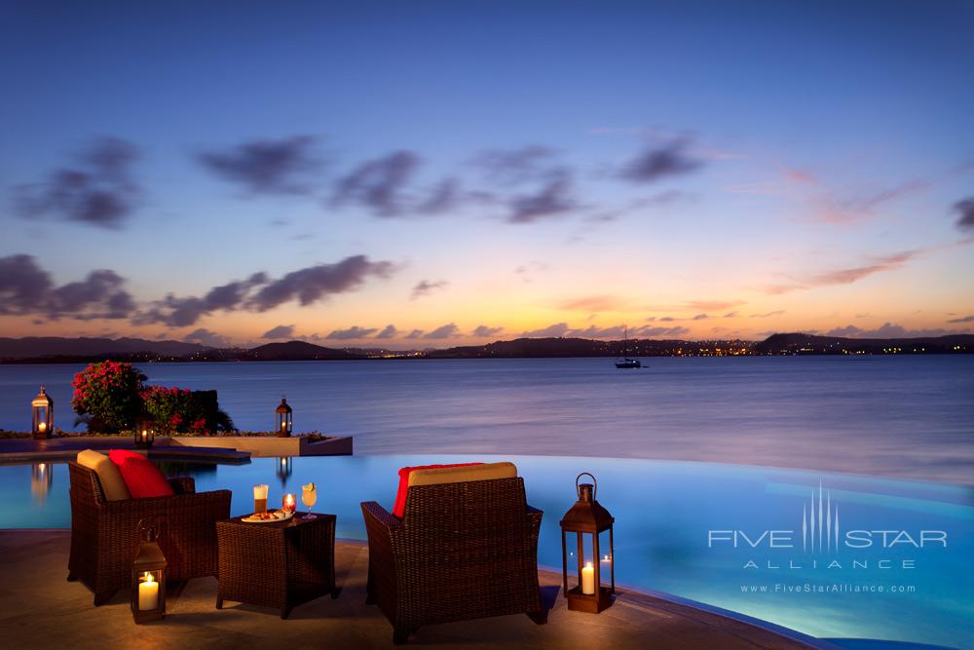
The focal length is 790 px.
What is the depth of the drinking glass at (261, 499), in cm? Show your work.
Opposite edges: (260, 484), (260, 514)
True size: about 15.2 cm
Size in the image = 514 - 484 = 30 px
Depth = focal length * true size / size in the image = 790 * 15.2 / 30 = 400.3 cm
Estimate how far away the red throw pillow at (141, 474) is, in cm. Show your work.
Opposite edges: (109, 451), (173, 493)
True size: about 40.4 cm
Size in the image = sqrt((173 - 109)^2 + (493 - 451)^2) = 77 px
Depth = focal length * true size / size in the image = 790 * 40.4 / 77 = 414.5 cm
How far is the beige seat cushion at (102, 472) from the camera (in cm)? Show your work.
Opposite edges: (84, 449), (125, 500)
True size: about 32.8 cm
Size in the image = sqrt((125 - 84)^2 + (500 - 449)^2) = 65 px
Depth = focal length * true size / size in the image = 790 * 32.8 / 65 = 398.6 cm
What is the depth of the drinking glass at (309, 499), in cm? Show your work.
Opposite edges: (307, 483), (310, 512)
True size: about 15.1 cm
Size in the image = sqrt((310 - 307)^2 + (512 - 483)^2) = 29 px
Depth = focal length * true size / size in the image = 790 * 15.1 / 29 = 411.3 cm
